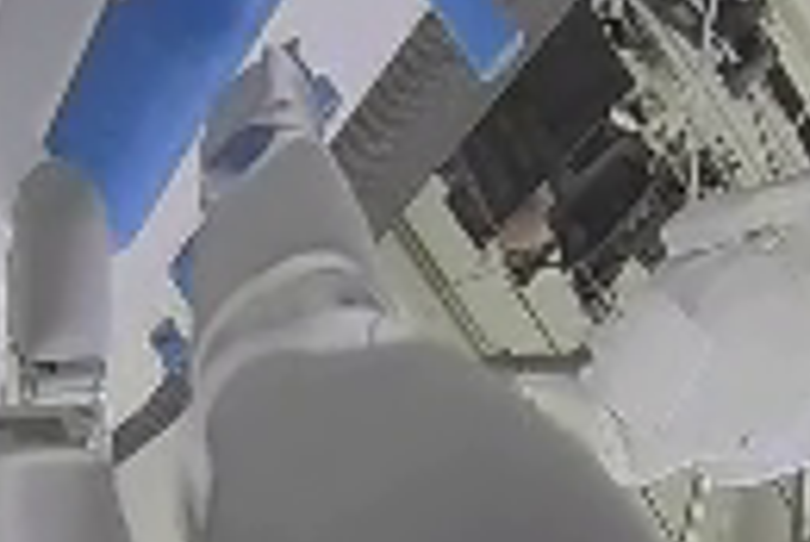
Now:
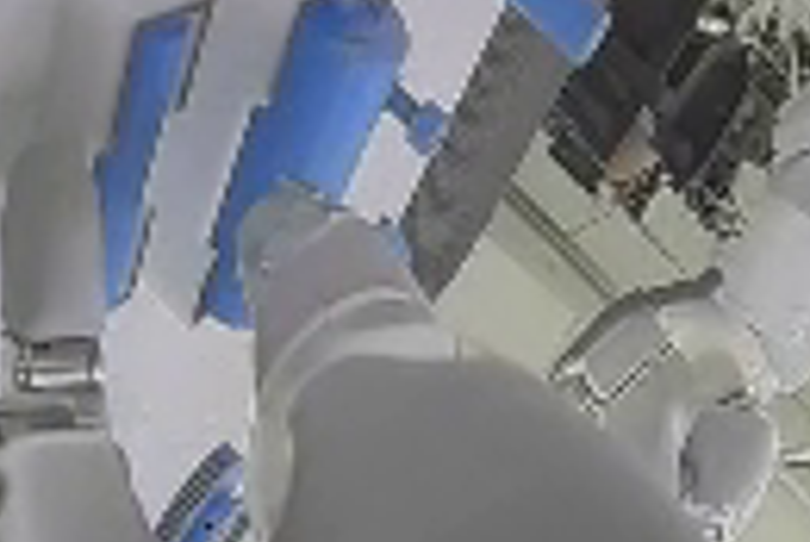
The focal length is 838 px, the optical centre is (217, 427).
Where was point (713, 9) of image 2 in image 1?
[627, 105]
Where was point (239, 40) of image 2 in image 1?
out of view
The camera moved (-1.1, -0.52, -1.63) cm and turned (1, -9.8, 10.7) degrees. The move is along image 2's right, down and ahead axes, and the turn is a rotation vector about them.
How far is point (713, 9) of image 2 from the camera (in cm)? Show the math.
Same point in image 1: (627, 105)
Lens distortion: too large to triangulate
Estimated depth ≈ 148.1 cm
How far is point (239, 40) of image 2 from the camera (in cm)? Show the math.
Same point in image 1: out of view, so can't triangulate
Estimated depth ≈ 13.4 cm
